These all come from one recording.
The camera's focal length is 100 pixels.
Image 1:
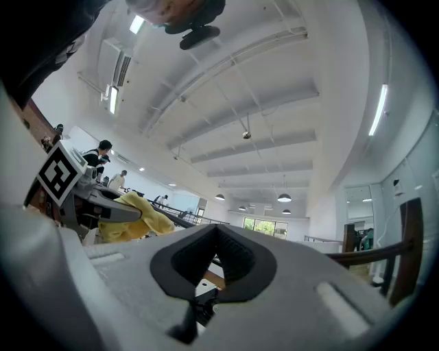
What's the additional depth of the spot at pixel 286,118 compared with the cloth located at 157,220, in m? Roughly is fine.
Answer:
Around 2.0 meters.
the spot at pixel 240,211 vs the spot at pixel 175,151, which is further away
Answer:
The spot at pixel 240,211.
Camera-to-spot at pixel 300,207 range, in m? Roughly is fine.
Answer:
Around 4.9 meters.
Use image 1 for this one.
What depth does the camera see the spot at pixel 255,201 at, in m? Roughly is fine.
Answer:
Around 6.0 meters.
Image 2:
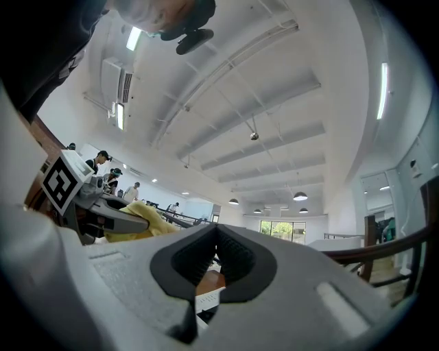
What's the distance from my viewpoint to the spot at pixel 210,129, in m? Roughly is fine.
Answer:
Around 3.2 meters.
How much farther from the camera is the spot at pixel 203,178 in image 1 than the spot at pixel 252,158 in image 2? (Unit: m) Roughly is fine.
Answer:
1.8 meters.
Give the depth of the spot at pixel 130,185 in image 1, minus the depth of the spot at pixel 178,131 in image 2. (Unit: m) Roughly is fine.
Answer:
1.1 meters.
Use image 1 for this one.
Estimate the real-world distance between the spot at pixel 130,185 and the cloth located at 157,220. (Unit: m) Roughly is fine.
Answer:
Around 6.2 meters.
